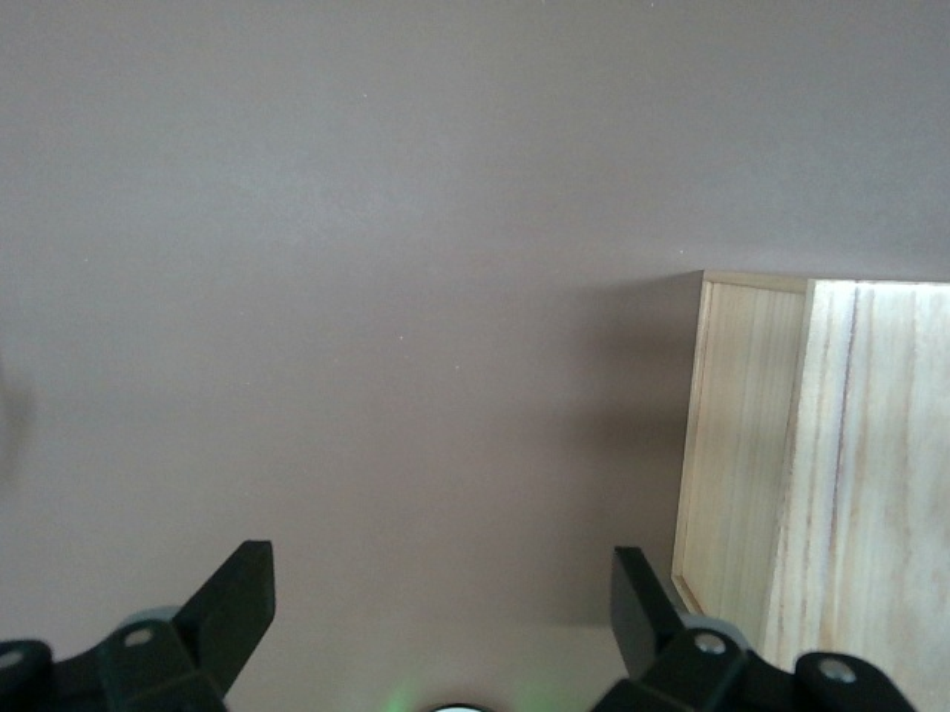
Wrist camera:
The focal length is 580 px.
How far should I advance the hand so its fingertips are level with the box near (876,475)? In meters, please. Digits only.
0.234
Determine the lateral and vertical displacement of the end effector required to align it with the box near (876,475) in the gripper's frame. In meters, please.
right by 0.288; down by 0.038
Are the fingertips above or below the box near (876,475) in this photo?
below
